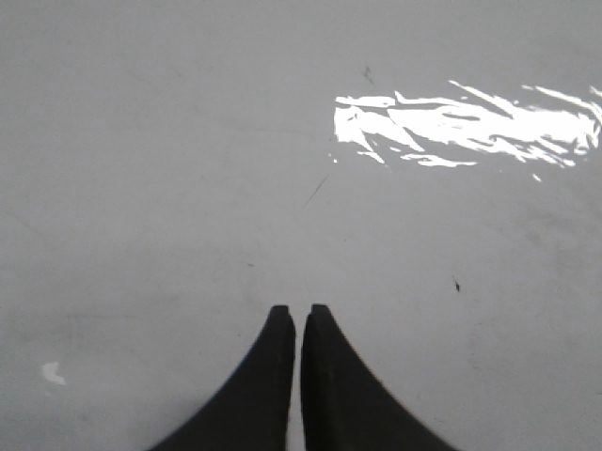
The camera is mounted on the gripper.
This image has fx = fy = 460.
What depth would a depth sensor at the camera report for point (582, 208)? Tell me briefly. Approximately 0.189 metres.
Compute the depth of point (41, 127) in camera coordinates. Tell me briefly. It's about 0.190 metres away.
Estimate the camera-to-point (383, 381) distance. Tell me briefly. That's 0.172 metres.
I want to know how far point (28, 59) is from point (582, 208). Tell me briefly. Close to 0.236 metres.
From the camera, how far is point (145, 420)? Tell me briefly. About 0.166 metres.
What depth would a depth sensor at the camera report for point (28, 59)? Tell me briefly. About 0.196 metres from the camera.
